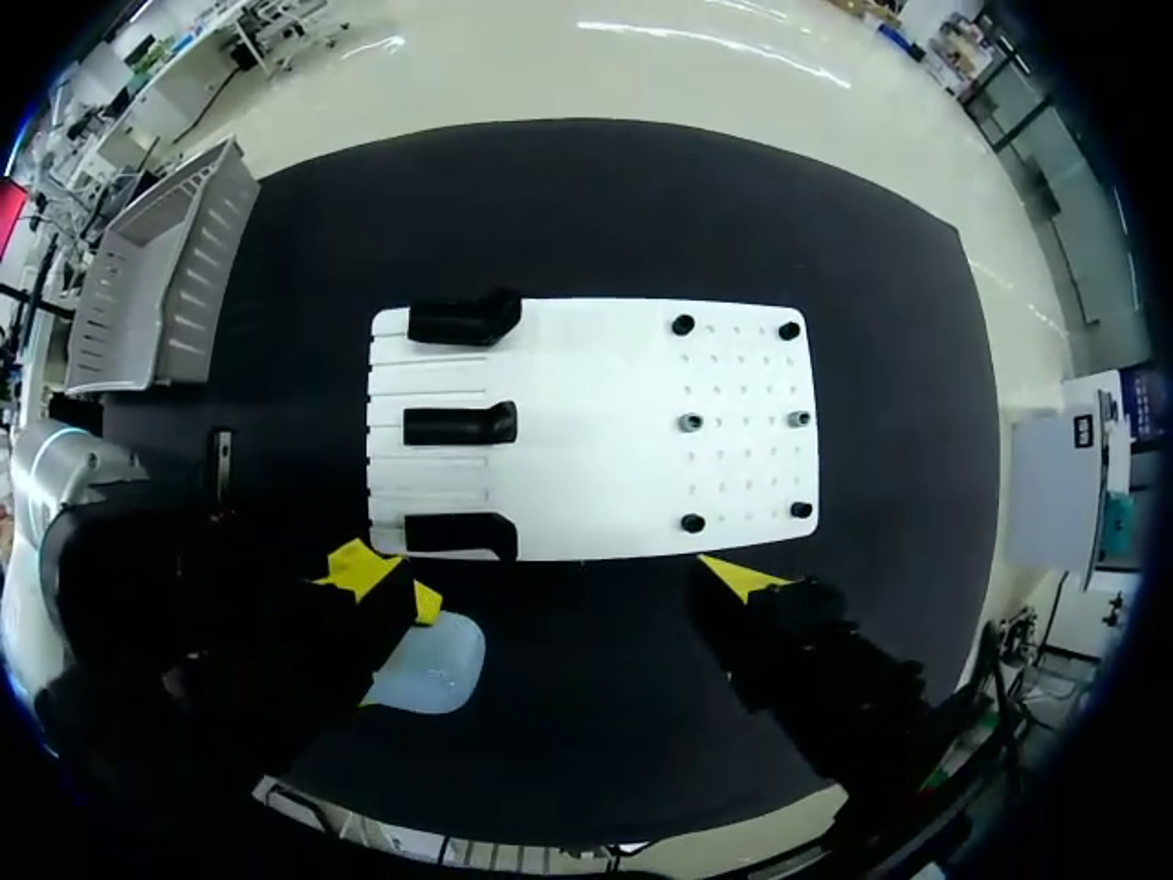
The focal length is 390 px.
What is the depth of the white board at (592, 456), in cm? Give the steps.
Physical size ≈ 15.8 cm
Edge pixels: (587, 298), (596, 559)
Size in the image = √((596 − 587)² + (559 − 298)²) = 261 px
Depth = focal length × physical size / size in the image = 390 × 15.8 / 261 = 23.6 cm
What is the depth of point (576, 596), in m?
0.222
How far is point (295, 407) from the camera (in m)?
0.228
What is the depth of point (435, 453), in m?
0.222
